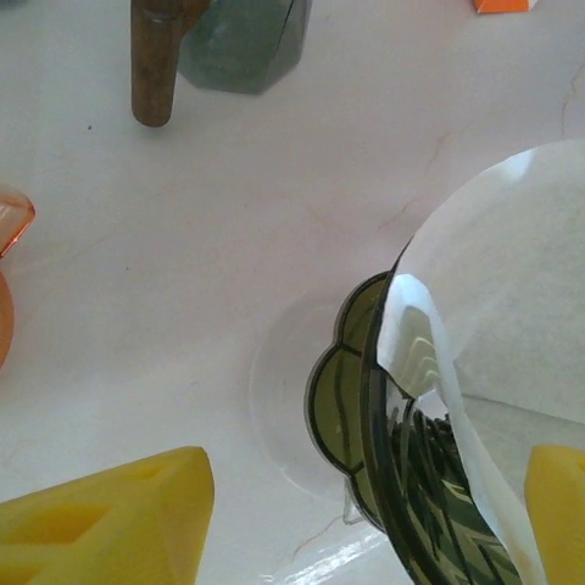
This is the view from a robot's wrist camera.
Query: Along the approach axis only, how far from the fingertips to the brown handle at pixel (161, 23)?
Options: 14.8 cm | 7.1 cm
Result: 14.8 cm
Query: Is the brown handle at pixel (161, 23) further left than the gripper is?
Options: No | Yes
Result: Yes
